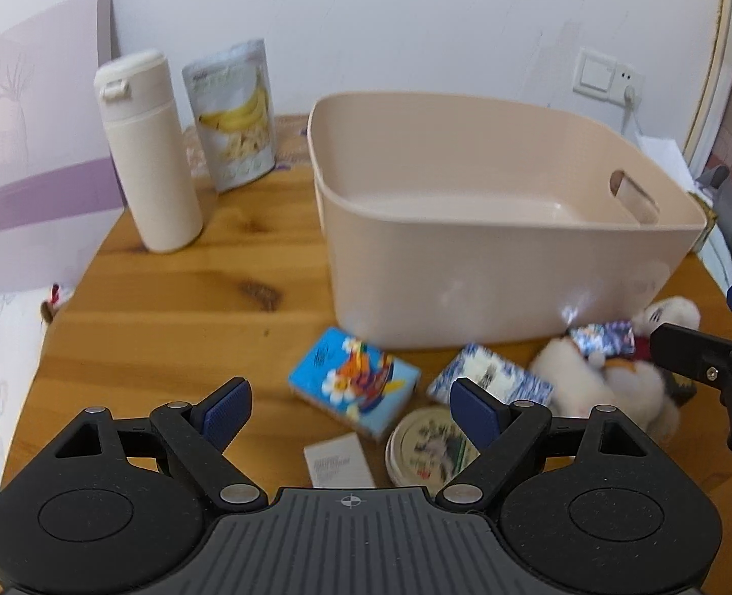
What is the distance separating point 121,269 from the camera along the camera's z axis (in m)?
0.294

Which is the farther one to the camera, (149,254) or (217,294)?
(149,254)

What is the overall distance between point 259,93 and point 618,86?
0.635 meters

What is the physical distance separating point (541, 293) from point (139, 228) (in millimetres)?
321

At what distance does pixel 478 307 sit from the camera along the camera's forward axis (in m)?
0.205

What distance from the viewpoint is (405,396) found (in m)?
0.205

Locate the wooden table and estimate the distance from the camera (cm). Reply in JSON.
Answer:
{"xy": [176, 326], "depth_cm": 25.4}

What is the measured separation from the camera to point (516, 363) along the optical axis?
0.800 feet

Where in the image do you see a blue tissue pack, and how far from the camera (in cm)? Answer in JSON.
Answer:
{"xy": [353, 382], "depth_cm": 20.8}

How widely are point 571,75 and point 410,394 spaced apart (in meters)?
0.631

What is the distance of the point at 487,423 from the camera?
107mm

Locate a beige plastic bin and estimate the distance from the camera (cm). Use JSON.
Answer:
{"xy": [505, 266], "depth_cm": 17.8}

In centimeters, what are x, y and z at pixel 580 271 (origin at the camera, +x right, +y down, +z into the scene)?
(12.0, -1.4, 18.8)

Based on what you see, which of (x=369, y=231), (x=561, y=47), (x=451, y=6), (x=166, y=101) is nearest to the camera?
(x=369, y=231)

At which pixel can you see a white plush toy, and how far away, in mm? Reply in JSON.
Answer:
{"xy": [607, 377], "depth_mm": 193}

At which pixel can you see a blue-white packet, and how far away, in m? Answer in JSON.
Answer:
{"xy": [492, 380], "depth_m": 0.205}

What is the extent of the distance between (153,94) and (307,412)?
9.66 inches

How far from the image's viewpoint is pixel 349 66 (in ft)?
1.635

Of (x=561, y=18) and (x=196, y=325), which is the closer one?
(x=196, y=325)

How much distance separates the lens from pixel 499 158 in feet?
1.117

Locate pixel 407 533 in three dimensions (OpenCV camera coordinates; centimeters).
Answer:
(0.7, 3.8, 5.2)

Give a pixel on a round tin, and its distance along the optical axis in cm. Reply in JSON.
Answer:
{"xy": [429, 451], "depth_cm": 18.3}

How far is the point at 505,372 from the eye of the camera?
0.679 feet
